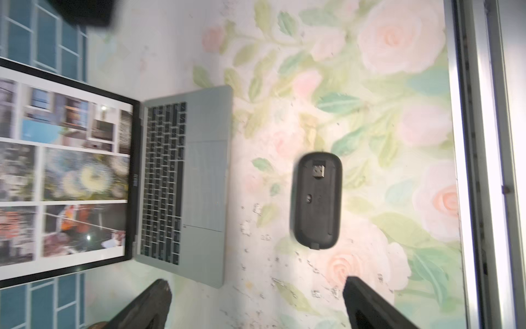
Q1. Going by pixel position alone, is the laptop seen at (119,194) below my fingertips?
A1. no

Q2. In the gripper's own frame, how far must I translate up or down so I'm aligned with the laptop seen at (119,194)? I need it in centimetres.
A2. down 10

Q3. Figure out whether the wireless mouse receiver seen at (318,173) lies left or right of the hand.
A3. right

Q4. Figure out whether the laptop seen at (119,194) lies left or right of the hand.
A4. left

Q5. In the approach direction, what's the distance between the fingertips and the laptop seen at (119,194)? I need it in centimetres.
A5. 23

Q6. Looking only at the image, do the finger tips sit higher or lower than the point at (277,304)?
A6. higher

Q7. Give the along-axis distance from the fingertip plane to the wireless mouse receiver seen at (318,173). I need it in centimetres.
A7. 14

